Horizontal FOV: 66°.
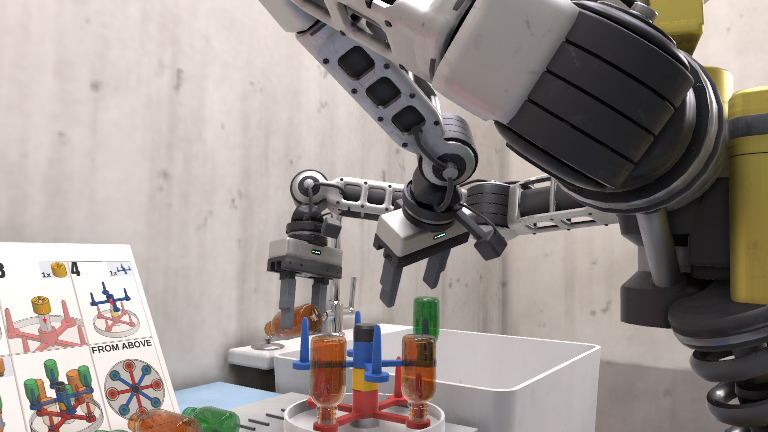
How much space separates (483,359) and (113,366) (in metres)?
0.906

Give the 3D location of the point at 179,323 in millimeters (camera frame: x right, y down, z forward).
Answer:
(-380, 200, 1102)

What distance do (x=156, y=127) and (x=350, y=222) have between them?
0.604 metres

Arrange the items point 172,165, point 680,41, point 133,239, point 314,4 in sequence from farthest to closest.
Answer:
1. point 172,165
2. point 133,239
3. point 680,41
4. point 314,4

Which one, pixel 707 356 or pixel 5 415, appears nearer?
pixel 707 356

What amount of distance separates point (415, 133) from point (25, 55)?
0.664 meters

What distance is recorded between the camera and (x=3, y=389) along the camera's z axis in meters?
0.713

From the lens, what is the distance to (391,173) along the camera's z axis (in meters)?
1.717

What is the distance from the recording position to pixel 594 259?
2.194 metres

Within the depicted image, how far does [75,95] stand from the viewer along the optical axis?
946 mm

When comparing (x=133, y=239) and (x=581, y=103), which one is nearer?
(x=581, y=103)

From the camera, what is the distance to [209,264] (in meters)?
1.163

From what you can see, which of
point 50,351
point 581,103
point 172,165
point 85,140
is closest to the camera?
point 581,103

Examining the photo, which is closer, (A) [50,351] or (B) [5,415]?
(B) [5,415]

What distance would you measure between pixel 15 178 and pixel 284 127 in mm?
589

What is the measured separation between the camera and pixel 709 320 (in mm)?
430

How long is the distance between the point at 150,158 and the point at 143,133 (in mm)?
45

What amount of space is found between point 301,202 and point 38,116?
0.416 metres

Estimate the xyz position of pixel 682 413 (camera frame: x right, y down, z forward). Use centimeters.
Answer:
(100.8, 66.7, 200.5)

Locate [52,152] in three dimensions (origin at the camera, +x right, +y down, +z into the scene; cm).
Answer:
(-51.1, -9.8, 91.5)

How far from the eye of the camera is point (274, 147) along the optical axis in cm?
131.9

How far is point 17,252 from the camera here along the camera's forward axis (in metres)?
0.817

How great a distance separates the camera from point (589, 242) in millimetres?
2207
